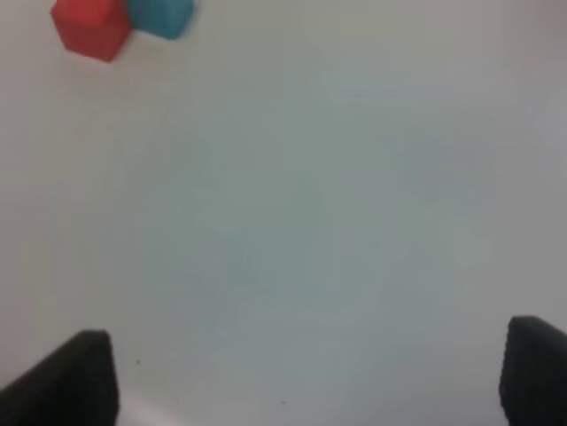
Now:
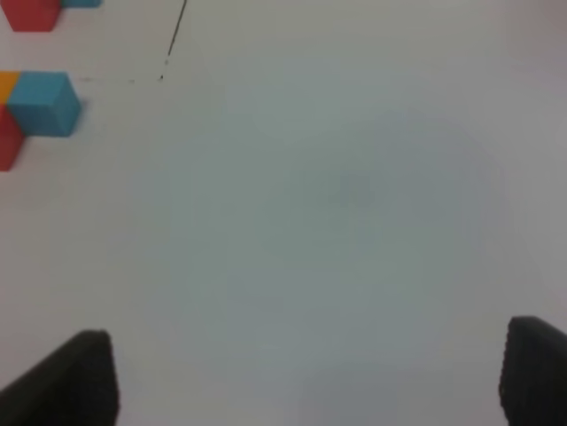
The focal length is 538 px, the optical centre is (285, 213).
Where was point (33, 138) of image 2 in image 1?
[139, 33]
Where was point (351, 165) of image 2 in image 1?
[461, 140]
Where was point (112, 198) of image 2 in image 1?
[207, 116]
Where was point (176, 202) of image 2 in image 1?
[269, 136]
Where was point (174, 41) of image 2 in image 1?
out of view
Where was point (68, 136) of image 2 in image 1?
[174, 39]
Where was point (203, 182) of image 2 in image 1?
[301, 121]
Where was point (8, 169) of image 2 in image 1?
[109, 61]
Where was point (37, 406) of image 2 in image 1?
on the gripper
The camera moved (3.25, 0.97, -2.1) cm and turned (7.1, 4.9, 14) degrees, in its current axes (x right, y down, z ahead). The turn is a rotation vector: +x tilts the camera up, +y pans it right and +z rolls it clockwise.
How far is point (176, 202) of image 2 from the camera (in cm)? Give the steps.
In image 1: (269, 136)
Lens distortion: small
Without the rotation = (269, 136) rotated by (-7.1, -4.9, -14) degrees = (213, 214)
Shift in x = 213 - 176 = 37 px
Pixels from centre = 213 - 285 = -72 px
Depth = (focal length * move right - pixels from centre * move ahead) / shift = (538 * 3.25 - (-72) * (-2.1)) / 37 = (1748.5 - 151.2) / 37 = 1597.3 / 37 = 43.2 cm
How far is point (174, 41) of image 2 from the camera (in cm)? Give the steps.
In image 1: out of view, so can't triangulate
Estimated depth: about 54.8 cm
